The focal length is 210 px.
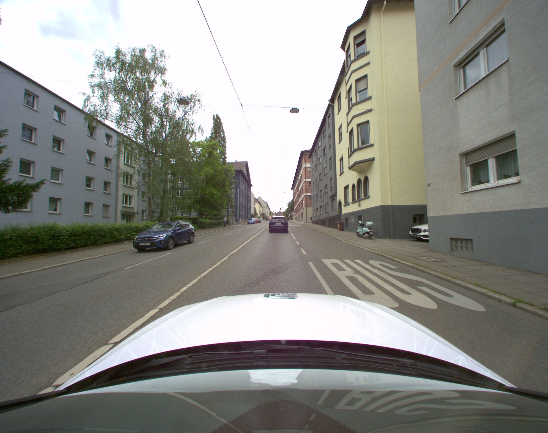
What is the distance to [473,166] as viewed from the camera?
7.09m

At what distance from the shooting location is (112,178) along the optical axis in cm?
2440

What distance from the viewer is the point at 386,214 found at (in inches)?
505

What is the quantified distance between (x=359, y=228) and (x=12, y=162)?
17836 millimetres

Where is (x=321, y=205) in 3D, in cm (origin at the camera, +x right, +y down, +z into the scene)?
(684, -152, 3241)

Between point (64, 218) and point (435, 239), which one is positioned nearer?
point (435, 239)

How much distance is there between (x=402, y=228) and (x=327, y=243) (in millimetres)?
4904

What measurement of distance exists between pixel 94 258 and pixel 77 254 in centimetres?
143

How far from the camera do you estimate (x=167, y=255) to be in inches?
358

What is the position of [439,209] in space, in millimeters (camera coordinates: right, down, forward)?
(6336, -220, 8032)

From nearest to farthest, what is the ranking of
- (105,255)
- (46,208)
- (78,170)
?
(105,255), (46,208), (78,170)

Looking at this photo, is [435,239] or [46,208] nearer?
[435,239]

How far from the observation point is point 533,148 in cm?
505

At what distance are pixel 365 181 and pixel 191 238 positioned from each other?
1310 centimetres

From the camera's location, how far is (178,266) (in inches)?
261

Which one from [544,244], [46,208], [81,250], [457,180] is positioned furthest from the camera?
[46,208]

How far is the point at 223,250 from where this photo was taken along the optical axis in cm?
978

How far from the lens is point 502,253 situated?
5842 mm

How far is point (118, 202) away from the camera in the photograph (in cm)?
2514

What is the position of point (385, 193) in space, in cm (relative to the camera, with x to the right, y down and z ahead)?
(684, -138, 1302)

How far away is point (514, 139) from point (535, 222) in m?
2.18

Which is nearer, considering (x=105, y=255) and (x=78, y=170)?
(x=105, y=255)

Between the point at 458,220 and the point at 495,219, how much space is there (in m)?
1.20
